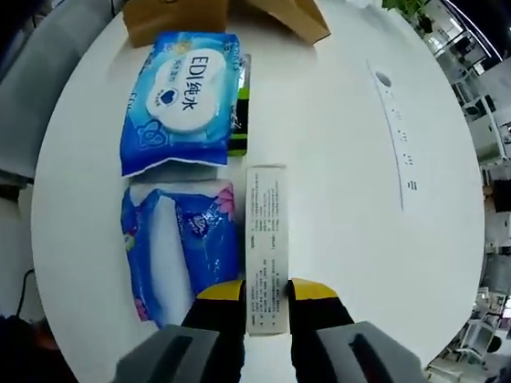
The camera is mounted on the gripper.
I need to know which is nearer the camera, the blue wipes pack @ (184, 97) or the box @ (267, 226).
The box.
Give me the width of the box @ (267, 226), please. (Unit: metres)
0.028 metres.
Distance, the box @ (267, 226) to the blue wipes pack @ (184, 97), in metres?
0.137 metres.
